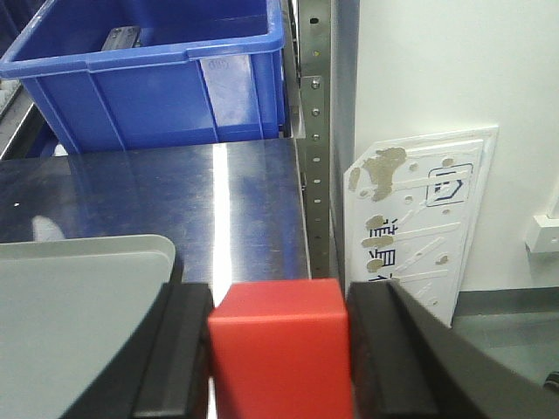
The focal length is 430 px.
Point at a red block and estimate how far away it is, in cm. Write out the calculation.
Pixel: (280, 332)
Edge pixels: (213, 354), (349, 348)
Apparent size = √((349 − 213)² + (354 − 348)²) = 136 px
True size ≈ 3.1 cm
Distance = focal length × true size ÷ apparent size = 430 × 3.1 ÷ 136 = 9.8 cm
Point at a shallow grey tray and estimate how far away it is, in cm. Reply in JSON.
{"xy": [76, 297], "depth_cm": 39.0}
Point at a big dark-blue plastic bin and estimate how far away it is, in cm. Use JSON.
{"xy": [203, 80], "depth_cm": 53.8}
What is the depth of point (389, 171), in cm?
86.9
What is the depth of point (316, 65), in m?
0.674
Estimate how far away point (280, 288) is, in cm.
11.8
